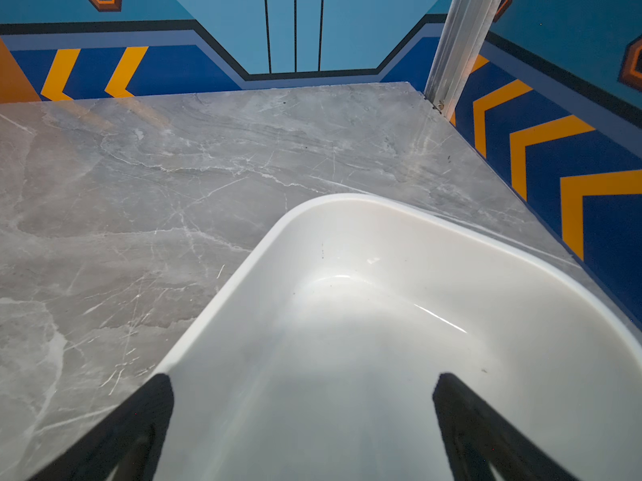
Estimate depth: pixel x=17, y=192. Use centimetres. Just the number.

23.1

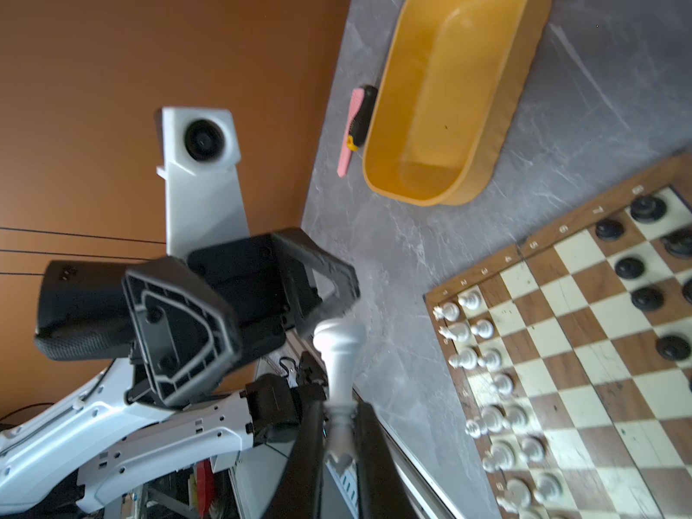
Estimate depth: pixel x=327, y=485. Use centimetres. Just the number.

51.4

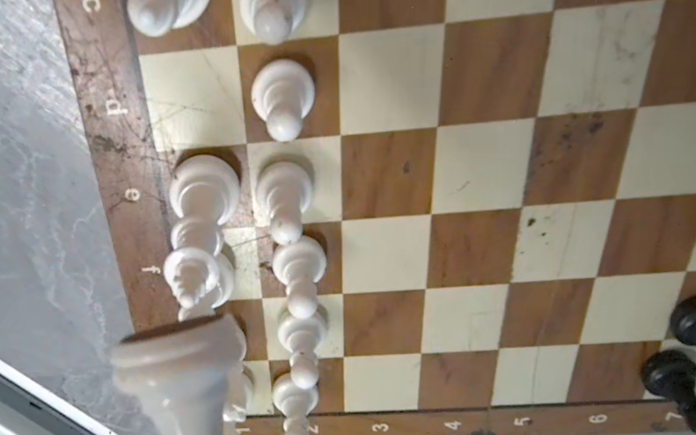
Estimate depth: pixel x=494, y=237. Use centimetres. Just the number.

18.7

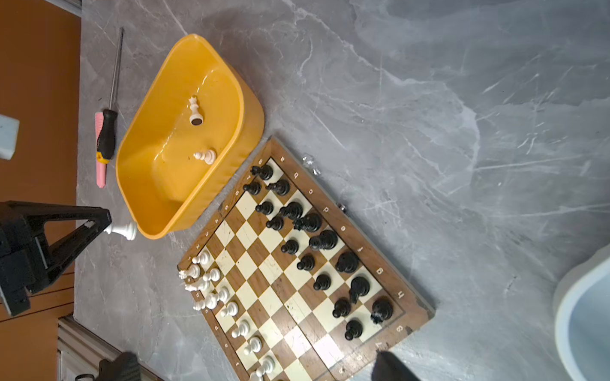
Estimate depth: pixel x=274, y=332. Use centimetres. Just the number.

33.8

